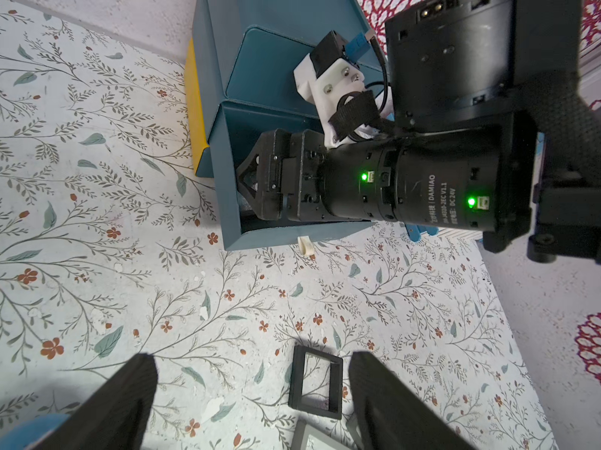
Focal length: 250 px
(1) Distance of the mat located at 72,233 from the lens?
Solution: 252 millimeters
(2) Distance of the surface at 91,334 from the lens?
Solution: 233 millimeters
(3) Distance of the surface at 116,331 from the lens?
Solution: 245 millimeters
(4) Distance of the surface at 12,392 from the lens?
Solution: 187 millimeters
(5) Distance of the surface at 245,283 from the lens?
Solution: 347 millimeters
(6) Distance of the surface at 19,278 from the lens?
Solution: 214 millimeters
